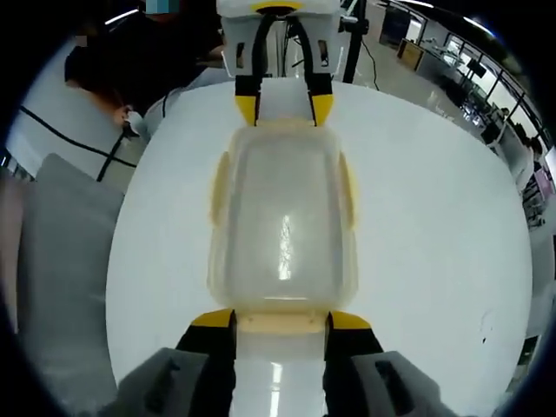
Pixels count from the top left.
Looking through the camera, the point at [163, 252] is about 6.6 in away.
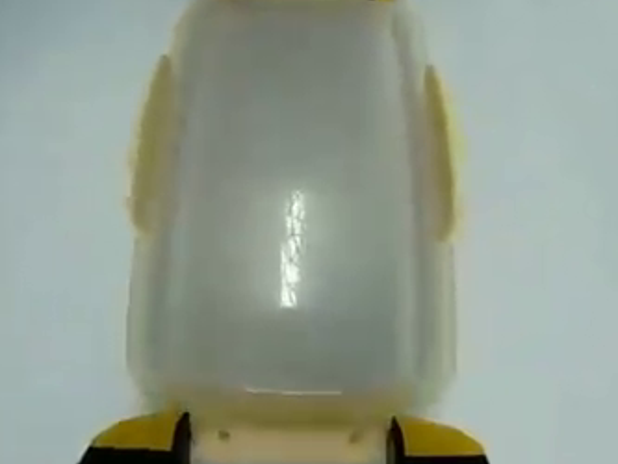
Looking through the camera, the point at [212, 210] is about 5.1 in away.
